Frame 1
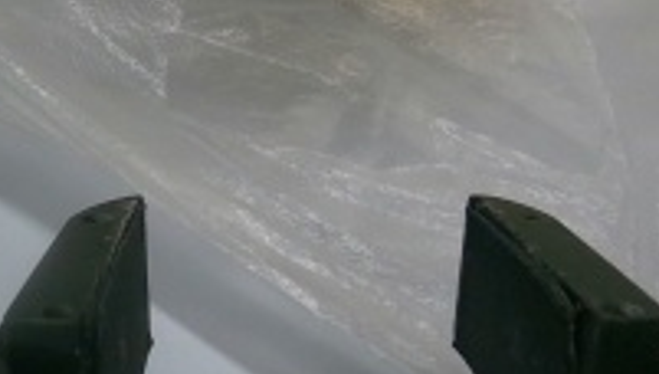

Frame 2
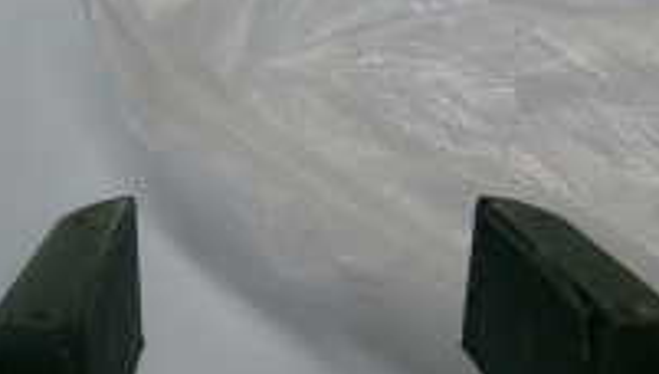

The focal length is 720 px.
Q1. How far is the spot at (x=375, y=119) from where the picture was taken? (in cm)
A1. About 14.3 centimetres.

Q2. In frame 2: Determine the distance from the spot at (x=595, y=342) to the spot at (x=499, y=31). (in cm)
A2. About 8.3 centimetres.

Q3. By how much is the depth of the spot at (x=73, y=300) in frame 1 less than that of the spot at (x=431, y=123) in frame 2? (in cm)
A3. 6.8 centimetres.

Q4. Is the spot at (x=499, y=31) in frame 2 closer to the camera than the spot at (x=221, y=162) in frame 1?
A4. Yes.

